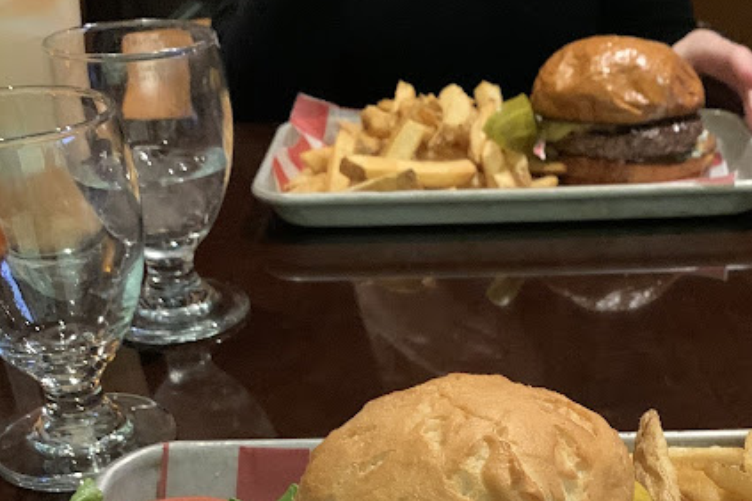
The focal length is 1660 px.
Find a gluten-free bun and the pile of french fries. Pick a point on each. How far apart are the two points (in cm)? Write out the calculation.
Gluten-free bun: pixel (463, 491), depth ~ 55.1 cm
Pile of french fries: pixel (420, 148), depth ~ 97.1 cm
Gap in the image plane ~ 18.7 cm
Depth gap = 97.1 - 55.1 = 42.0 cm
Total distance = sqrt(gap in the image plane**2 + depth gap**2) = sqrt(18.7**2 + 42.0**2) = 46.0 cm
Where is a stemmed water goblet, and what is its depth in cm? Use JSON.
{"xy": [164, 159], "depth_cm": 79.3}
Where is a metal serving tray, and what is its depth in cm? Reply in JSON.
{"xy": [539, 201], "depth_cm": 91.2}
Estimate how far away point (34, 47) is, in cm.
80.8
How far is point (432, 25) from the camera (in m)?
1.201
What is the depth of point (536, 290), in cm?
85.7
